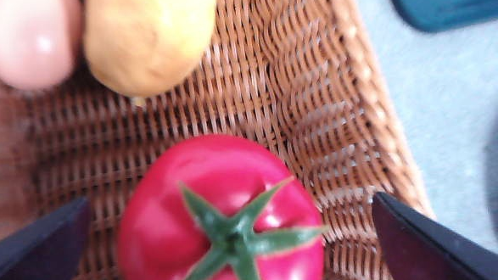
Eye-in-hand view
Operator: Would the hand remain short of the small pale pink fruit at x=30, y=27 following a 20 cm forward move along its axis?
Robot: no
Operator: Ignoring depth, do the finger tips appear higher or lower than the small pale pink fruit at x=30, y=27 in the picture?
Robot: lower
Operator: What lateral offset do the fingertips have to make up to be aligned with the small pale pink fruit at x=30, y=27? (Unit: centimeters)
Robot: left by 9.0 cm
